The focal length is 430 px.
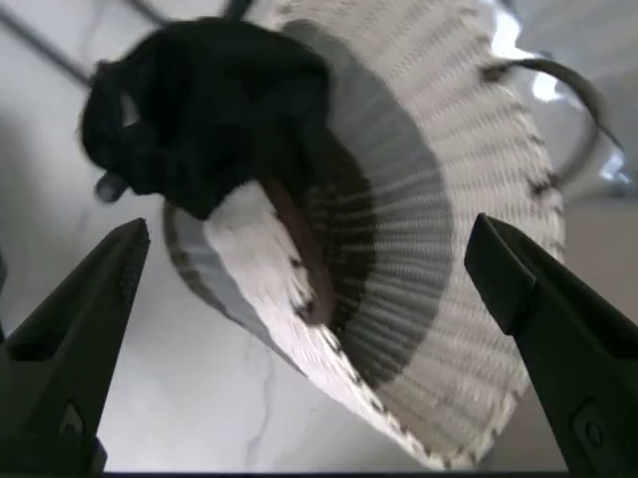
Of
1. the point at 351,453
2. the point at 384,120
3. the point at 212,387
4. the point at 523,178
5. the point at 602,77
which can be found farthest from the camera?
the point at 602,77

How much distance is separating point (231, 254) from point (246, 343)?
42.8cm

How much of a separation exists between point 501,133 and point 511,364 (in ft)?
0.822

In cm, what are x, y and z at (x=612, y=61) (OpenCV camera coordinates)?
(74.3, -45.3, 116.0)

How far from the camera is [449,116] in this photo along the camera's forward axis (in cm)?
51.7

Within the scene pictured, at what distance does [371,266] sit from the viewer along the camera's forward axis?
72.7 cm

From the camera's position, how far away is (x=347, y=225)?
763 mm

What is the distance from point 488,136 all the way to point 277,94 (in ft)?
1.077

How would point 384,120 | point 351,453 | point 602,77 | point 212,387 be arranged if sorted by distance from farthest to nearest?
point 602,77
point 351,453
point 212,387
point 384,120

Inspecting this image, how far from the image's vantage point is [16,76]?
588mm

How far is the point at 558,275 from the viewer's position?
18.1 cm

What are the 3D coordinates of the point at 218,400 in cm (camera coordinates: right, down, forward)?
(-18.2, 29.2, 75.9)

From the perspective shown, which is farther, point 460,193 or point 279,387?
point 279,387

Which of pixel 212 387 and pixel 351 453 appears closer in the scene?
pixel 212 387

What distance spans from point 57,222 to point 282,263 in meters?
0.465

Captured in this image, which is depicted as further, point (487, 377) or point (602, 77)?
point (602, 77)

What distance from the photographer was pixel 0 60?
577 mm

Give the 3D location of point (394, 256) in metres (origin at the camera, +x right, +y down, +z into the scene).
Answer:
(0.114, 0.028, 0.681)

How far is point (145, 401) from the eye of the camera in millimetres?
690

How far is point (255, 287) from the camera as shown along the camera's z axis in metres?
0.400

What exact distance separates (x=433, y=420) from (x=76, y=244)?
22.06 inches

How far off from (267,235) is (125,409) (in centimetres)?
52.0

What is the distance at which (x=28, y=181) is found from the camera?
1.960 ft
